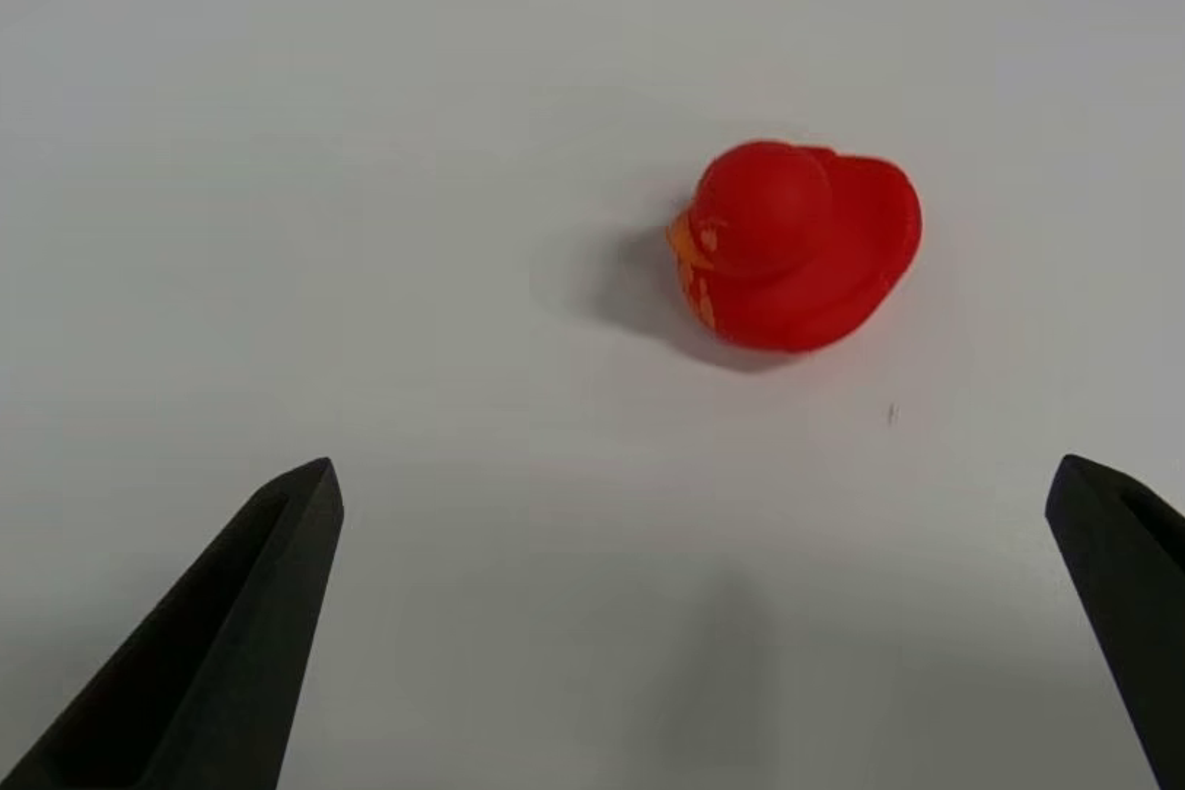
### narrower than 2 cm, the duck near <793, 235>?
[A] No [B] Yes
A

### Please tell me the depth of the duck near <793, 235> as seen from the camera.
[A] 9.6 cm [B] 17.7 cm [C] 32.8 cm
B

